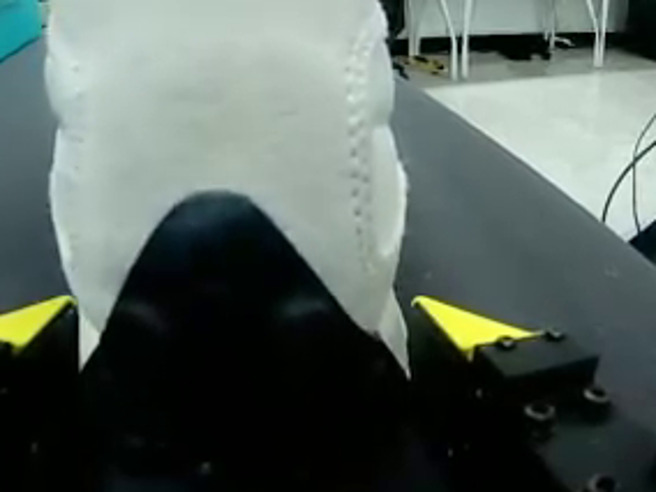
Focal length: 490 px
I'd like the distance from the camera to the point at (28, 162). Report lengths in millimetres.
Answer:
230mm.
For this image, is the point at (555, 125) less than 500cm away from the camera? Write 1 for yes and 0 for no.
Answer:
1
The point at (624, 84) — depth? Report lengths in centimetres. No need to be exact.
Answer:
297cm.
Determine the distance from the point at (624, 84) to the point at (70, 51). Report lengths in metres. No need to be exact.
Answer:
3.83m.
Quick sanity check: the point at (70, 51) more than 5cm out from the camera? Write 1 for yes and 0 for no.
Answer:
1
